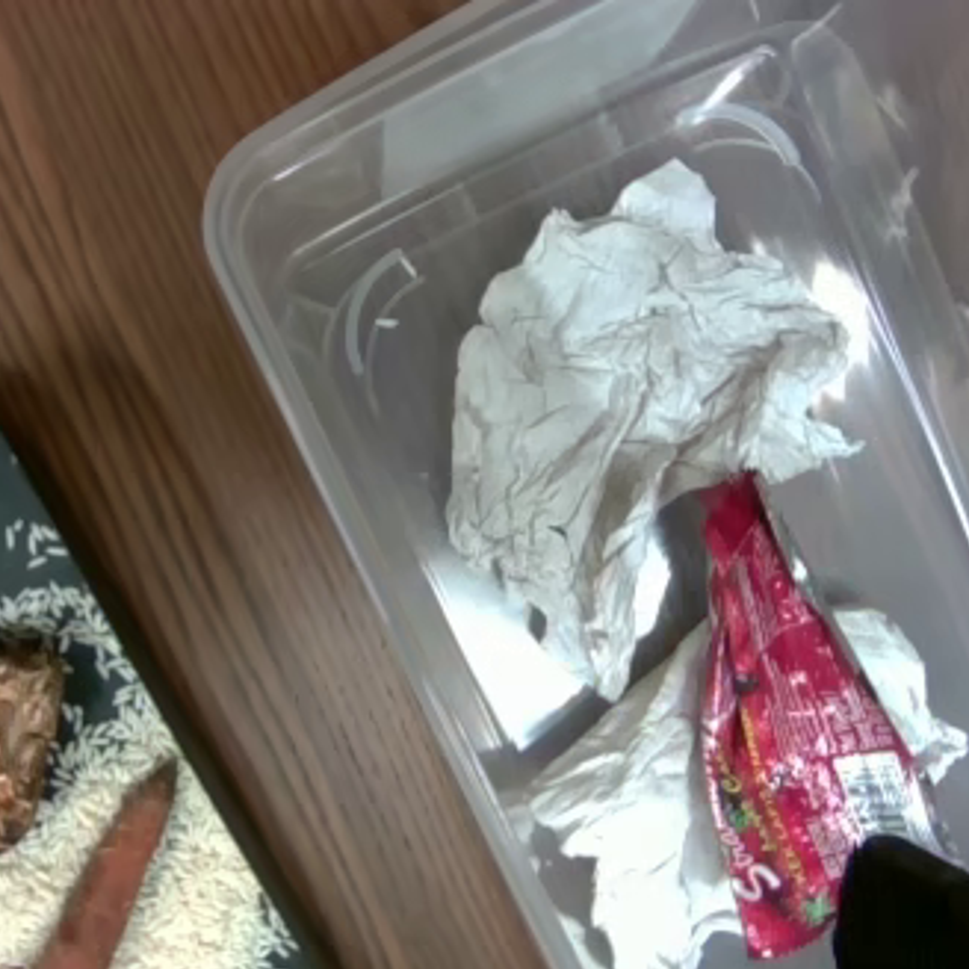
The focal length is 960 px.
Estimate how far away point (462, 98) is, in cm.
21.5
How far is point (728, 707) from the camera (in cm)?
27.4
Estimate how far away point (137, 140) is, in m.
0.285
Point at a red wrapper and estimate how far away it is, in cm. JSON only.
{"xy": [810, 772], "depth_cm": 27.3}
